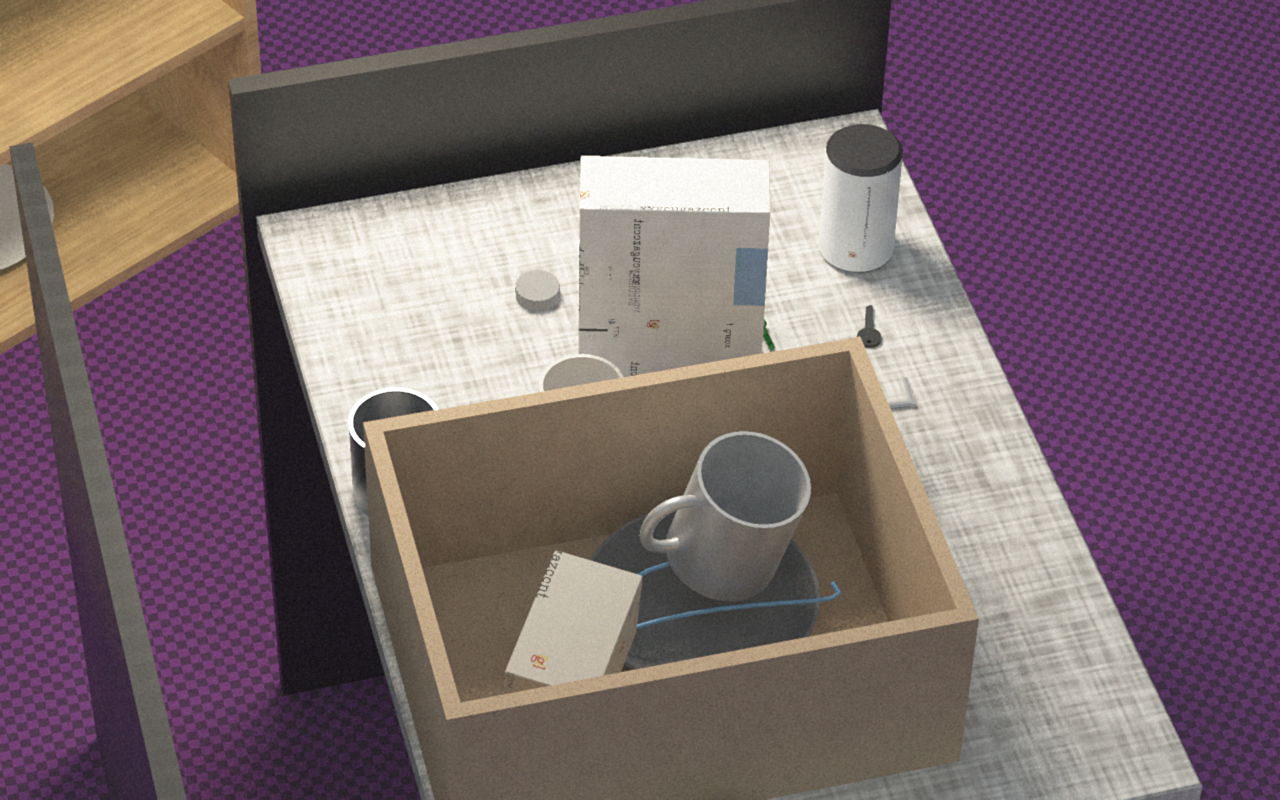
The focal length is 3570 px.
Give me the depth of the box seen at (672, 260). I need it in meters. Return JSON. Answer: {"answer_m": 2.89}
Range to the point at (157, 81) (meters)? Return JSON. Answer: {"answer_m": 4.21}
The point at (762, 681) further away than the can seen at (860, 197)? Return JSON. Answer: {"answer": false}
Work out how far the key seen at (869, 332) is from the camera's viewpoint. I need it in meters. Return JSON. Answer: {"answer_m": 3.06}
